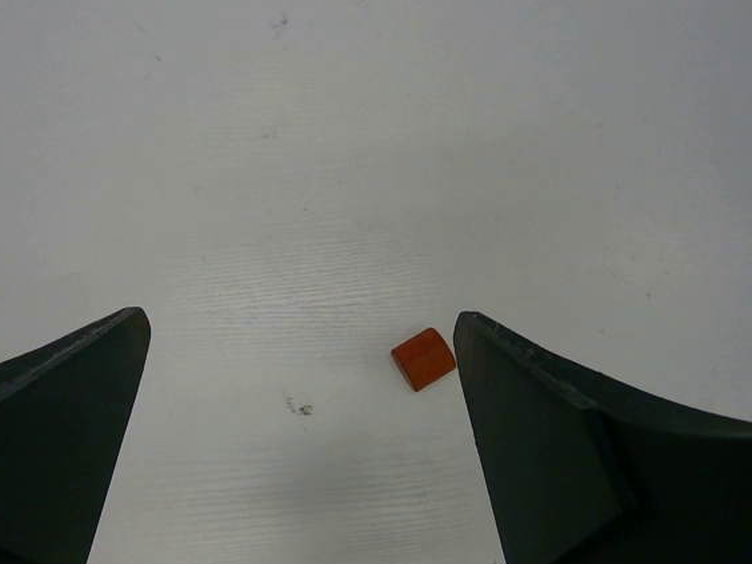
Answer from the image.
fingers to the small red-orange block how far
0.178 metres
